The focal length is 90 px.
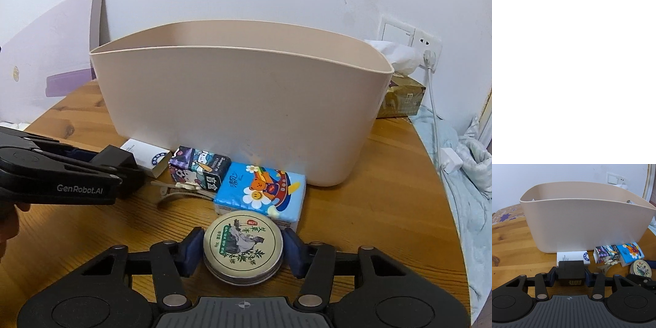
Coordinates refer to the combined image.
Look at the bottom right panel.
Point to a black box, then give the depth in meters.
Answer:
(571,271), 0.126 meters

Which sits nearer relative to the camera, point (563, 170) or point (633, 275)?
point (633, 275)

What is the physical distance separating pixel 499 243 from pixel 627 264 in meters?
0.333

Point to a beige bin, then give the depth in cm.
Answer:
[588, 220], 13.1 cm

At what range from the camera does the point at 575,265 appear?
13.3cm

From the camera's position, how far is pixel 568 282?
0.125m

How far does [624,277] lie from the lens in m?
0.087

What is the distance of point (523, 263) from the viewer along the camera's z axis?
0.565 feet

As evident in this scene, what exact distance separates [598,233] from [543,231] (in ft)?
0.294

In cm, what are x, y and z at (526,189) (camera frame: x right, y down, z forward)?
(-25.5, -30.8, 39.4)

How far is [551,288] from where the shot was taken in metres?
0.142

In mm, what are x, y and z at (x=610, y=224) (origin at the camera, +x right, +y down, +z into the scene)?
(58, -35, 141)

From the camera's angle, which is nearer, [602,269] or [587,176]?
[602,269]

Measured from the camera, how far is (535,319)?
0.121 ft

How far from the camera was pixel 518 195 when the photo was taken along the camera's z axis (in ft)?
1.314

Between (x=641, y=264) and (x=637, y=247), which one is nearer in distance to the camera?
(x=641, y=264)

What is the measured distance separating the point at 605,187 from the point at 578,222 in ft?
0.796

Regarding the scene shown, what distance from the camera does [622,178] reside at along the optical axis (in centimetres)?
43.8

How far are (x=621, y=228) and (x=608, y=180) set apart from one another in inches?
19.09
